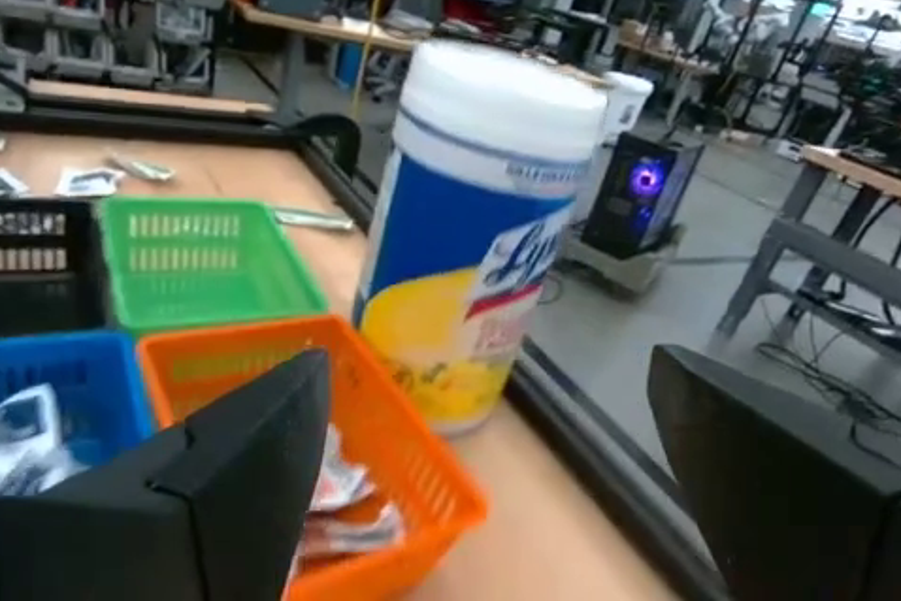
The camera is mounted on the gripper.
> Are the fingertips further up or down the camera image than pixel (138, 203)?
down
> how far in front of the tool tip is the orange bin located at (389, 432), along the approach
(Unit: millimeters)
162
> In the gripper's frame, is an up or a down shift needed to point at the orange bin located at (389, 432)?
down
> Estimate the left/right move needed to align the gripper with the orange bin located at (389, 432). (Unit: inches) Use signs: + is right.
-1.2
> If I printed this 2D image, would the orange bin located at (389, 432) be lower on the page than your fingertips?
yes
